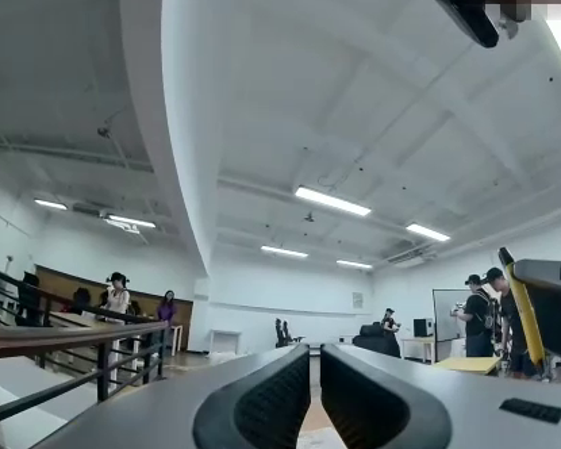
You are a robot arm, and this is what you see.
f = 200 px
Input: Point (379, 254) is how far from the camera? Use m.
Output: About 5.045 metres.
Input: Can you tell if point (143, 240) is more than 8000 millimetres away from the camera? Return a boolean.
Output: False
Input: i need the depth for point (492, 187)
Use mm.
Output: Approximately 2435 millimetres.
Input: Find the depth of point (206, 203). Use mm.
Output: Its depth is about 2849 millimetres.
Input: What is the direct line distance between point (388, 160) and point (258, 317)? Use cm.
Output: Approximately 419.5 centimetres.
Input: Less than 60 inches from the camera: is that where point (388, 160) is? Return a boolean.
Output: False
